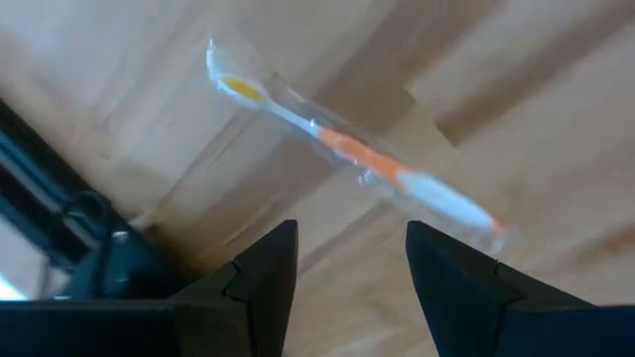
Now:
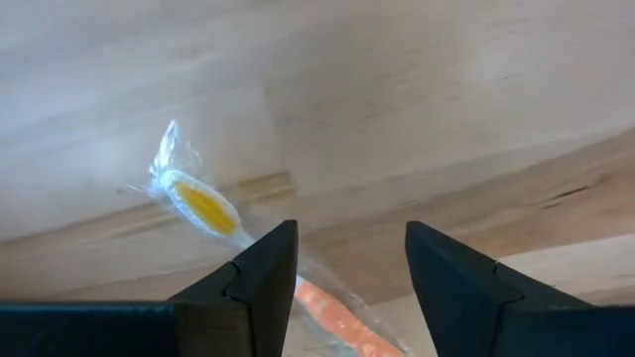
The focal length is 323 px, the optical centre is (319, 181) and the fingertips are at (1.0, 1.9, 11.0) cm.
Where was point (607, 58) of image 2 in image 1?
out of view
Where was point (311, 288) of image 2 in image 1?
[327, 132]
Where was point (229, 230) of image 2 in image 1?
[257, 97]
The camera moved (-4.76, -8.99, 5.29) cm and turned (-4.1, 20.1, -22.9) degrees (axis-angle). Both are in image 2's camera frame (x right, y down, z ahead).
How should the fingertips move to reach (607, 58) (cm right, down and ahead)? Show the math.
In image 1: out of view, so can't triangulate
Depth ≈ 9.6 cm
Right of the camera ≈ 8.7 cm
Down from the camera ≈ -3.7 cm
From the fingertips = (right, down, depth) - fingertips = (8.7, -3.7, 9.6) - (1.0, 1.9, 11.0) = (7.7, -5.6, -1.4) cm
Between the fingers? no
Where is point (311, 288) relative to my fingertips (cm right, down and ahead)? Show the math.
In image 1: (327, 132)
Lens distortion: small
Without the rotation = (327, 132) rotated by (4.1, -20.1, 22.9) degrees = (237, 90)
Shift in y = 90 - 288 = -198 px
Pixels from centre = 90 - 181 = -91 px
Depth = (focal length × move down - pixels from centre × move ahead) / shift = (323 × (-8.99) - (-91) × 5.29) / (-198) = (-2903.77 - (-481.39)) / (-198) = -2422.38 / (-198) = 12.2 cm
Right of the camera = (x - centre x) × depth / focal length = (311 - 319) × 12.2 / 323 = -0.3 cm
Down from the camera = (y - centre y) × depth / focal length = (288 - 181) × 12.2 / 323 = 4.0 cm
From the fingertips = (right, down, depth) - fingertips = (-0.3, 4.0, 12.2) - (1.0, 1.9, 11.0) = (-1.3, 2.1, 1.2) cm
Between the fingers? no
